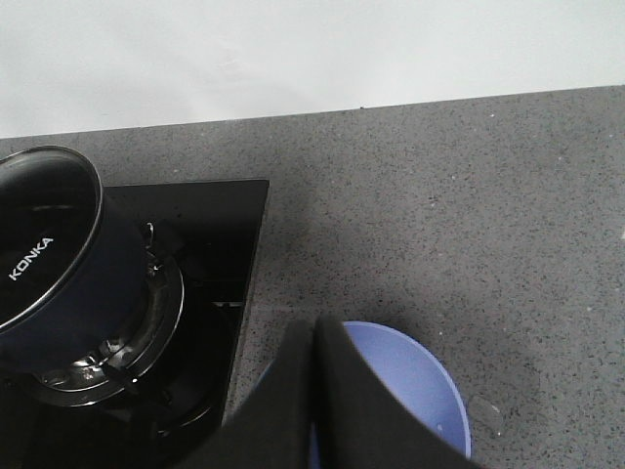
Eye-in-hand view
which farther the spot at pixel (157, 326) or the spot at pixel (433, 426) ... the spot at pixel (157, 326)
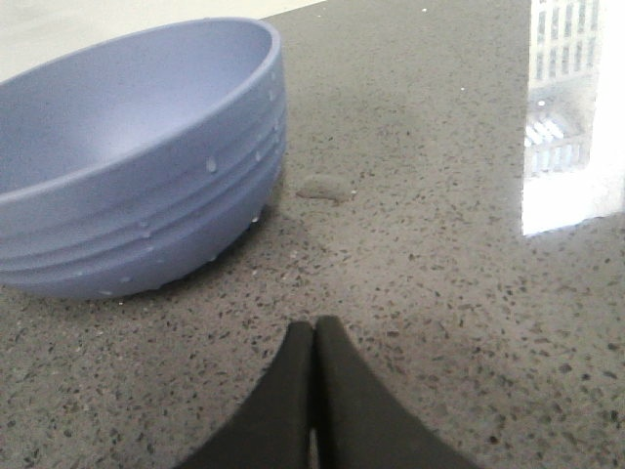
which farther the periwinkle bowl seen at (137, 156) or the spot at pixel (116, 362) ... the spot at pixel (116, 362)
